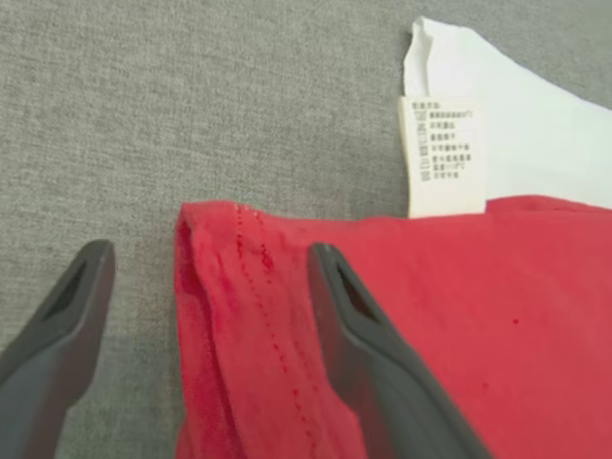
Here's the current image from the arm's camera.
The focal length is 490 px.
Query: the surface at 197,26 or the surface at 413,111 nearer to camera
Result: The surface at 413,111.
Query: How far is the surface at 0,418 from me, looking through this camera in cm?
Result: 5.7 centimeters.
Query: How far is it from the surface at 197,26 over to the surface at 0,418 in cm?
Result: 13.2 centimeters.
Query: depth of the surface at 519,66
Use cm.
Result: 22.2 centimeters.
